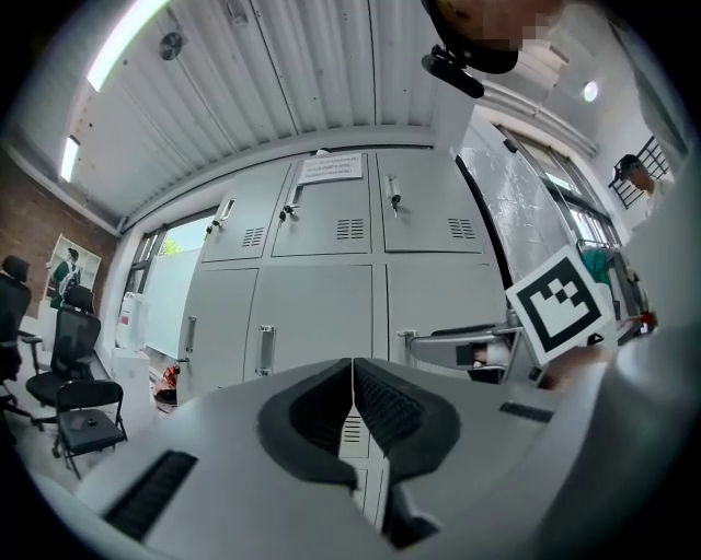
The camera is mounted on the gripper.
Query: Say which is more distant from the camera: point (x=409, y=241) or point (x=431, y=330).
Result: Point (x=409, y=241), I'd say.
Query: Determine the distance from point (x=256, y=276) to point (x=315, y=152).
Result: 143.5 cm
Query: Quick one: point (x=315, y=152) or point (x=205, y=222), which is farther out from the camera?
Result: Point (x=205, y=222), I'd say.
